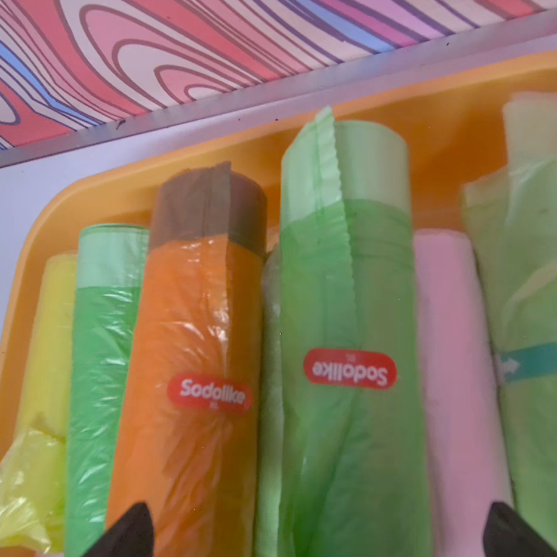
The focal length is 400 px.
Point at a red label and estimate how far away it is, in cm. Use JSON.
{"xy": [357, 368], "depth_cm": 11.1}
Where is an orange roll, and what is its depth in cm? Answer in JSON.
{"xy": [187, 438], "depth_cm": 12.7}
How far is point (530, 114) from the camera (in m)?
0.15
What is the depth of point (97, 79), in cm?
36.4
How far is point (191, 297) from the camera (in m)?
0.14
